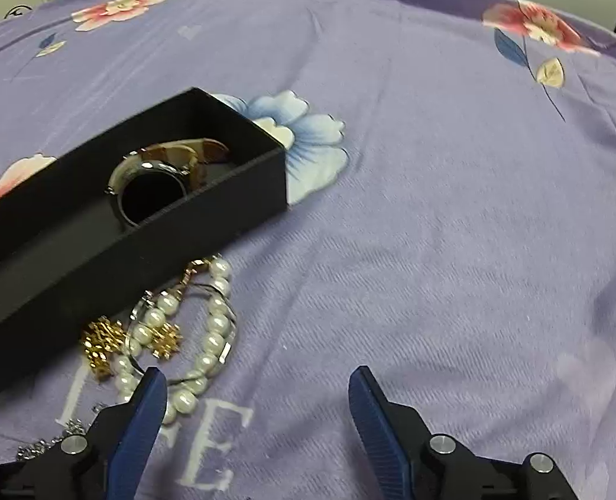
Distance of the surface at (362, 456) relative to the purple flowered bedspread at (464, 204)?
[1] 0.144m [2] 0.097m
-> 1
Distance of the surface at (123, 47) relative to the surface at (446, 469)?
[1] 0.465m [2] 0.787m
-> 1
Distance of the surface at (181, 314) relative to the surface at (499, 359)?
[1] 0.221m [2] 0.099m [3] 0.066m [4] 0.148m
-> 4
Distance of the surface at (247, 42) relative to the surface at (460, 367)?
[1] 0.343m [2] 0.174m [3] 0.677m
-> 1
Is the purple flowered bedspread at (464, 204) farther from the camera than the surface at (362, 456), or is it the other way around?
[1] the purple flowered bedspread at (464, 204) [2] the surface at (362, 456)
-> 1
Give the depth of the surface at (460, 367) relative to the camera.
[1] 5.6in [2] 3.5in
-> 1
